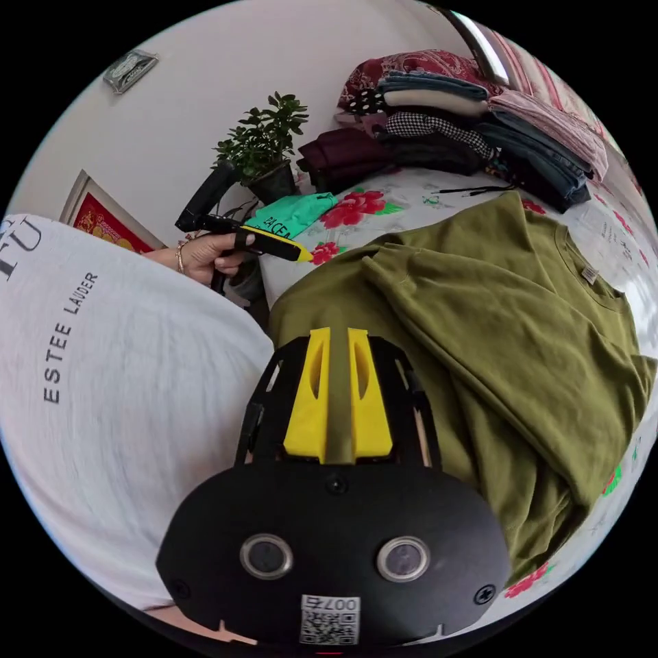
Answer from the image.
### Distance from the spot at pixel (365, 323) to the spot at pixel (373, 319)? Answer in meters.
0.019m

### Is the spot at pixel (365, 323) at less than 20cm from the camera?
no

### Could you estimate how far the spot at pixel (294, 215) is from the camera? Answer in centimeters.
68.3cm

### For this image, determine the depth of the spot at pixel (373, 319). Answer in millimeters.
401mm

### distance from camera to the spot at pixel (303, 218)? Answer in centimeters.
69.0cm

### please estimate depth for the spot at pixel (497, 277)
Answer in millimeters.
305mm

